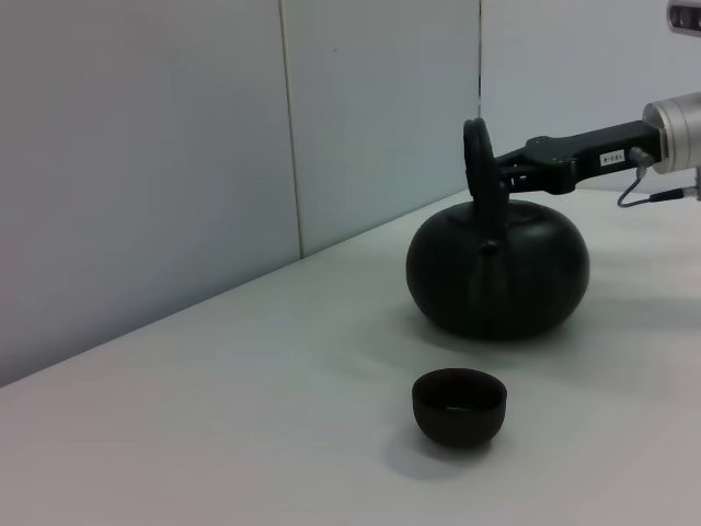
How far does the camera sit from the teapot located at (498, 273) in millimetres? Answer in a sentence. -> The camera sees the teapot located at (498, 273) at a depth of 442 mm.
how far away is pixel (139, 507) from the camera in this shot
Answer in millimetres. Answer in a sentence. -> The distance from the camera to pixel (139, 507) is 335 mm.
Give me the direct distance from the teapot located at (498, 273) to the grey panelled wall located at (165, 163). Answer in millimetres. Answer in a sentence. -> The distance from the teapot located at (498, 273) to the grey panelled wall located at (165, 163) is 291 mm.
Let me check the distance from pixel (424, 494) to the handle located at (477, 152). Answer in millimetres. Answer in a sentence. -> The handle located at (477, 152) lies at a distance from pixel (424, 494) of about 230 mm.
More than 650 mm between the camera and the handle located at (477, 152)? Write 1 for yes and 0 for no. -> 0
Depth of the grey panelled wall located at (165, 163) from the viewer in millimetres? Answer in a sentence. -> From where the picture was taken, the grey panelled wall located at (165, 163) is about 559 mm away.
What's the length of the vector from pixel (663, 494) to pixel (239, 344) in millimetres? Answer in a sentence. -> Going straight from pixel (663, 494) to pixel (239, 344) covers 307 mm.
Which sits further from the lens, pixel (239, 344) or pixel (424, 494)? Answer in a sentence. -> Of pixel (424, 494) and pixel (239, 344), the one with the larger depth is pixel (239, 344).
